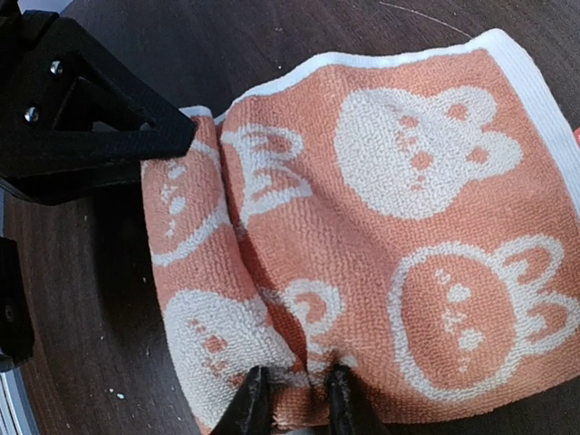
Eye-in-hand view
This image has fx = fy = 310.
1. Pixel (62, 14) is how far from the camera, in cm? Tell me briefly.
Close to 26.7 centimeters.
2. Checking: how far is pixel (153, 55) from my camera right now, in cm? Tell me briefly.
Estimated at 16.8 centimeters.
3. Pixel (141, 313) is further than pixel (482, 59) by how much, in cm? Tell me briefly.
The gap is 3.4 centimeters.
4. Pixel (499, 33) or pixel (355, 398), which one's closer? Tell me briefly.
Pixel (355, 398) is the nearer one.
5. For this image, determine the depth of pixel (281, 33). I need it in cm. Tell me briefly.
Roughly 14.2 centimeters from the viewpoint.
